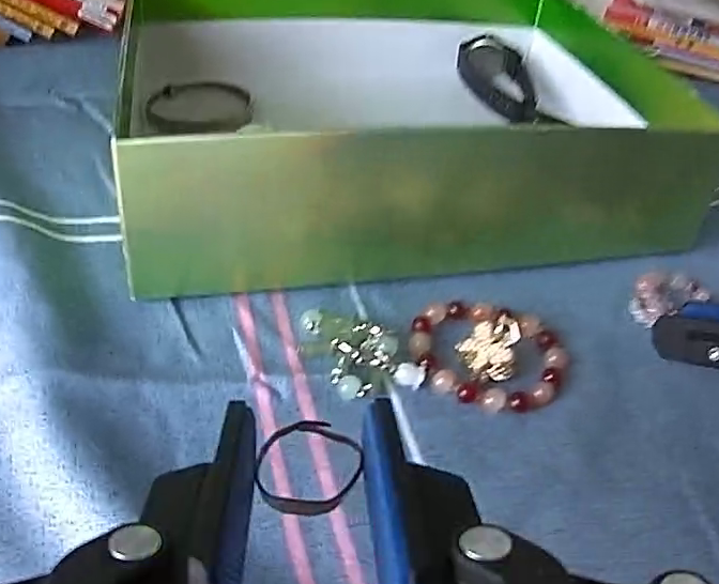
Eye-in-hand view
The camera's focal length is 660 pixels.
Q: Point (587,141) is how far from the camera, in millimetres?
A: Depth: 246 millimetres.
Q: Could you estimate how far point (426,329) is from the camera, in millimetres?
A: It's 251 millimetres away.
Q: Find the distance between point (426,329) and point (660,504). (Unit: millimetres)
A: It's about 111 millimetres.
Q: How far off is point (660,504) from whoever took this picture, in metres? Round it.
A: Looks like 0.21 metres.
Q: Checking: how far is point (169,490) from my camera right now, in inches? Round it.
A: That's 4 inches.
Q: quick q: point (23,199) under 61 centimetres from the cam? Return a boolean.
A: True
